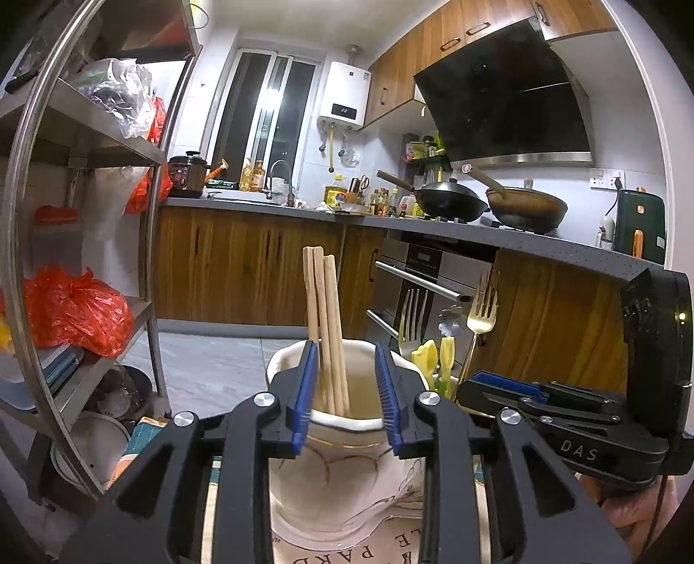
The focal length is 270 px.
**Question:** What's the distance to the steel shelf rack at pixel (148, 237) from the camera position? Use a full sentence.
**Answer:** From the viewpoint of this photo, the steel shelf rack at pixel (148, 237) is 0.60 metres away.

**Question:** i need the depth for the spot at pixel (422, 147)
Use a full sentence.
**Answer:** From the viewpoint of this photo, the spot at pixel (422, 147) is 1.56 metres away.

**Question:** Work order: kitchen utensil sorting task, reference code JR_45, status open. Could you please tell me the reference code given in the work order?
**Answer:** The reference code is JR_45.

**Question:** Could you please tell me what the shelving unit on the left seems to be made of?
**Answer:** It seems to be made of shiny metal, probably stainless steel.

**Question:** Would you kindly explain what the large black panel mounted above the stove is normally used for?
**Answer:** It looks like a range hood, which is normally used to draw away smoke and steam from cooking.

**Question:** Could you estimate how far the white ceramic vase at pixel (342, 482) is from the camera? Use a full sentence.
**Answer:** In this image, the depth of the white ceramic vase at pixel (342, 482) is roughly 0.10 metres.

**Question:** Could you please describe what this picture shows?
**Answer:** It shows a kitchen with wooden cabinets, pans on the counter and a rack on the left, seen from behind a black gripper whose jaws are around a white container holding wooden sticks and gold-coloured forks.

